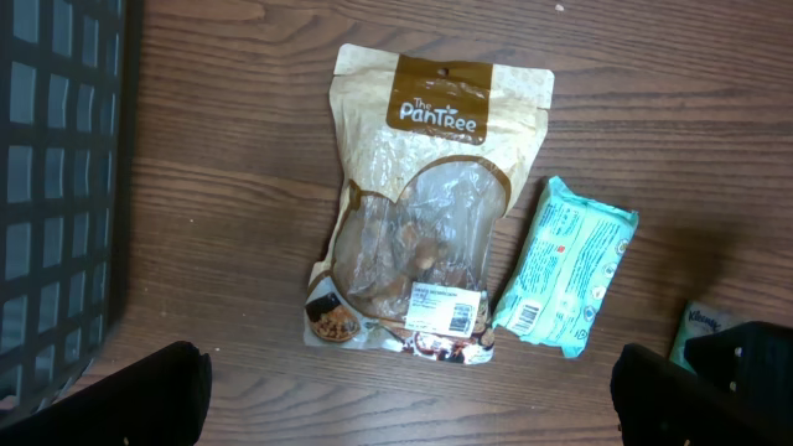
how wide would u say the teal packet at [582, 229] is
1: 10.7cm 2: 4.7cm 3: 7.1cm 4: 3.1cm
3: 7.1cm
How long is the teal packet at [582, 229] in reality?
1: 36.1cm 2: 11.6cm 3: 6.6cm 4: 20.5cm
2: 11.6cm
